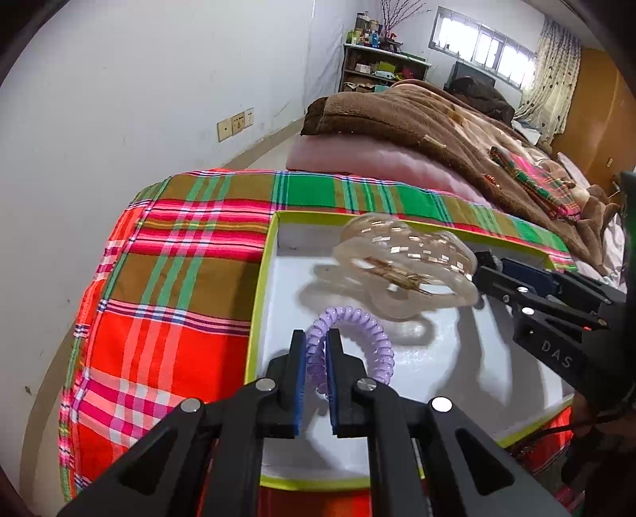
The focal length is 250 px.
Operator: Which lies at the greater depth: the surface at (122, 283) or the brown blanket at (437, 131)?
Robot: brown blanket at (437, 131)
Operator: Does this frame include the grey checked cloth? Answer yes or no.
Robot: No
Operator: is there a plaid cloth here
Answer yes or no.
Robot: Yes
